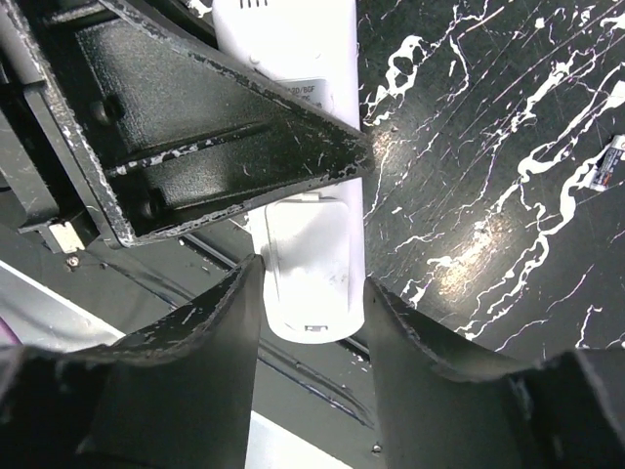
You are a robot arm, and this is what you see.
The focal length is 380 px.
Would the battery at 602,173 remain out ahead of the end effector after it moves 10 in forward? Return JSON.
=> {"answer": false}
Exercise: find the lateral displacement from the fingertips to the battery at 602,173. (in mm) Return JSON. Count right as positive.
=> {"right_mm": 221}
